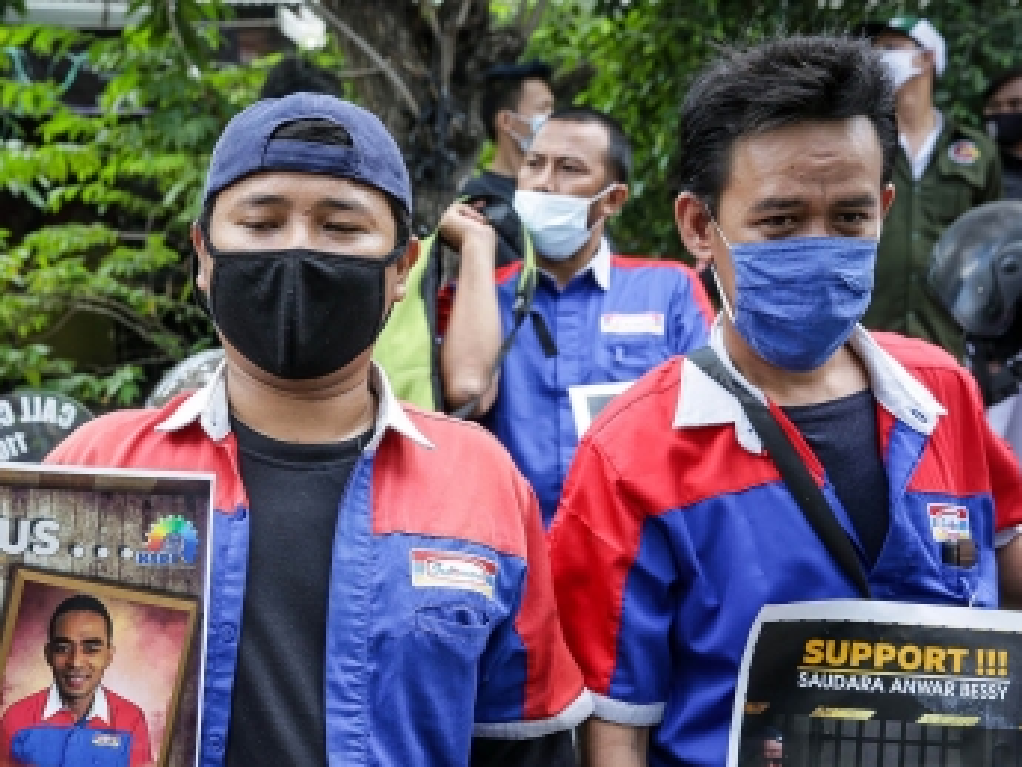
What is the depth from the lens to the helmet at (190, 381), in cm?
410.5
